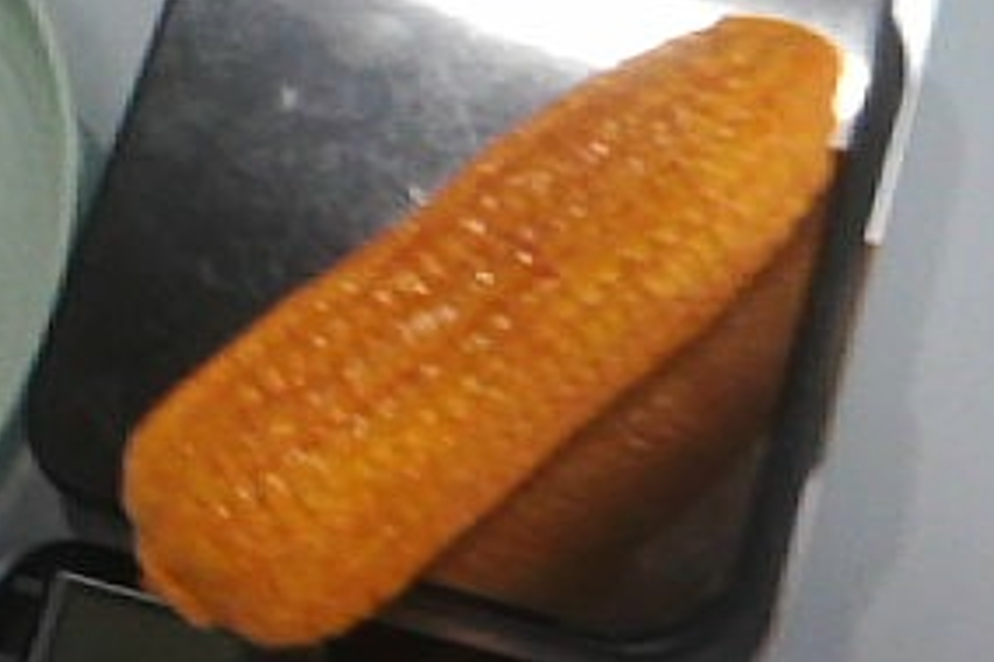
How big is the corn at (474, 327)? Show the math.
Real size ≈ 13.4 cm
Opposite edges: (165, 597), (813, 34)
Size in the image = √((813 - 165)² + (597 - 34)²) = 858 px
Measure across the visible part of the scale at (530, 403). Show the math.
Real size ≈ 14.1 cm
Opposite edges: (65, 286), (811, 474)
Size in the image = √((811 - 65)² + (474 - 286)²) = 769 px
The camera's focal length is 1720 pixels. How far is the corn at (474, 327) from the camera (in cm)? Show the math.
Depth = focal length · real size / size in the image = 1720 · 13.4 / 858 = 26.9 cm
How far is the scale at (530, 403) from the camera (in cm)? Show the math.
Depth = focal length · real size / size in the image = 1720 · 14.1 / 769 = 31.5 cm
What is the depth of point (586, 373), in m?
0.264
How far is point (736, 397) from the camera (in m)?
0.284
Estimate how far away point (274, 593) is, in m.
0.260
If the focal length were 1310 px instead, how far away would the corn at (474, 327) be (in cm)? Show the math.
Depth = focal length · real size / size in the image = 1310 · 13.4 / 858 = 20.5 cm
